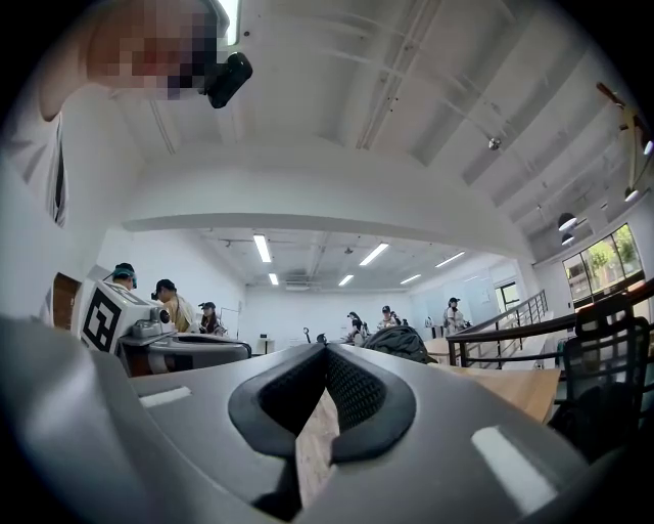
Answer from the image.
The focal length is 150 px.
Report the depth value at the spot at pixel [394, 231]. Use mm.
About 1547 mm.
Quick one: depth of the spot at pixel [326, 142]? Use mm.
Somewhere near 1684 mm.
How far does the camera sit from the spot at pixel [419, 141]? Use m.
I'd say 1.786 m.
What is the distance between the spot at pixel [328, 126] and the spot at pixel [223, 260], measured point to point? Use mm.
My estimate is 4099 mm.
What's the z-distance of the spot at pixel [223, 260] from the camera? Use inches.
153.6 in.
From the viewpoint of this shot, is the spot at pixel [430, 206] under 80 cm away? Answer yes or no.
No
